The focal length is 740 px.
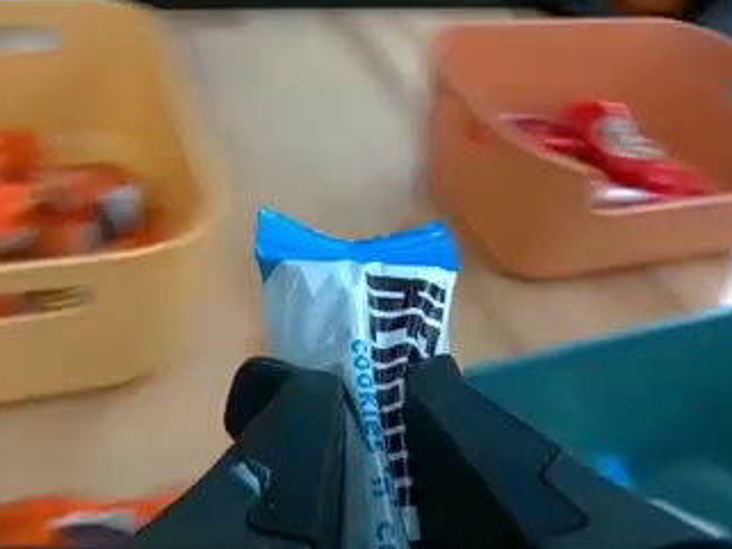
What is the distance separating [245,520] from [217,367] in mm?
246

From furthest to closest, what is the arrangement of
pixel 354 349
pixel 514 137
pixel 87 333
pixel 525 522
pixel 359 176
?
pixel 359 176 → pixel 514 137 → pixel 87 333 → pixel 354 349 → pixel 525 522

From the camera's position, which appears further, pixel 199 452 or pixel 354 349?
pixel 199 452

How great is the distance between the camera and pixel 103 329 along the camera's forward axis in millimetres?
249

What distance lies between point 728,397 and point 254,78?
0.35 metres

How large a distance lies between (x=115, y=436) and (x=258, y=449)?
0.703ft

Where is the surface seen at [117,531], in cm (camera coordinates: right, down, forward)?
(-7.6, 7.8, 22.1)

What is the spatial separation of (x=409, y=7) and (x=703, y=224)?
347 millimetres

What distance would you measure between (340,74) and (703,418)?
336 mm

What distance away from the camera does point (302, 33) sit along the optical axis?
0.56 metres

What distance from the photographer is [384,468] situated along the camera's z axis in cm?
9.3

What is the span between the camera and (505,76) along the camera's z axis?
1.424ft

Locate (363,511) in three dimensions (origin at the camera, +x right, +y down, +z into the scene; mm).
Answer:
(0, 29, 90)

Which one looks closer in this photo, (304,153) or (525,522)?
(525,522)

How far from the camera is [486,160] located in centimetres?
34.9

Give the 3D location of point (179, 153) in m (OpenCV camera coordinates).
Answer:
(-0.078, -0.050, 0.304)

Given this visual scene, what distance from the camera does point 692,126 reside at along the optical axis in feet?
1.56

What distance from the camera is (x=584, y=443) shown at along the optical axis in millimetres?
261

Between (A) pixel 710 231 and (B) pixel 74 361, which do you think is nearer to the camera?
(B) pixel 74 361

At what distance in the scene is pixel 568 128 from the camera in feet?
1.45

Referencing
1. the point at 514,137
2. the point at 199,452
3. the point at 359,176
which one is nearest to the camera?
the point at 199,452

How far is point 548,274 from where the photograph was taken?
0.37 metres

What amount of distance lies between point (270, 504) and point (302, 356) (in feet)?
0.14
